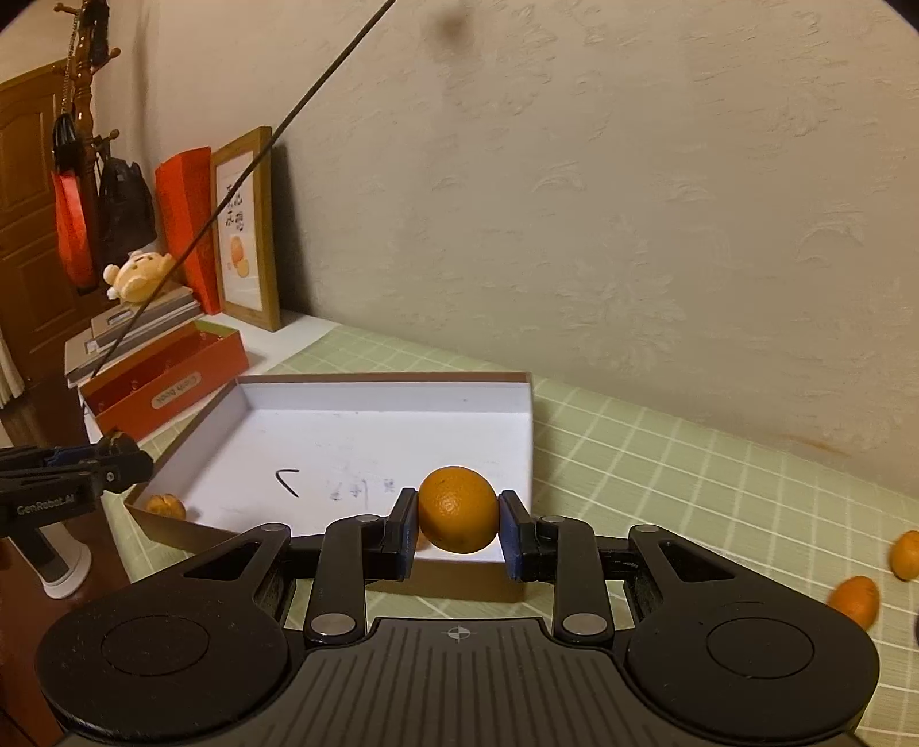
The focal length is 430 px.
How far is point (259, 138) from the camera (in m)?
0.51
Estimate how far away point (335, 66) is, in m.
0.30
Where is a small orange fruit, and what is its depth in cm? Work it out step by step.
Position in the image: (458, 504)
Opposite edges: (458, 466), (458, 553)
Size in the image = 553 − 466 = 87 px
True size ≈ 2.7 cm
Depth = focal length × true size ÷ size in the image = 430 × 2.7 ÷ 87 = 13.3 cm
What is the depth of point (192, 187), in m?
0.65
